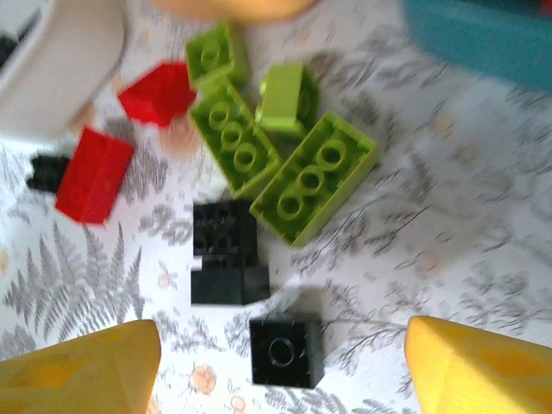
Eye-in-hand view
Which of the small black square brick at (286, 349) and the spot at (316, 122) is at the greater distance from the camera? -> spot at (316, 122)
How far is the spot at (33, 163) away from the small black square brick at (286, 349)? In millimetres, please. Digits only. -> 236
Could you check which is nearer to the camera, the spot at (45, 129) or the spot at (3, 152)? -> spot at (45, 129)
camera to the spot at (444, 107) distance pls
In millimetres, please. Digits only. -> 167
Length of the straight line joining the spot at (45, 129) and the spot at (316, 122)? In millimetres, please. Digits only. -> 216
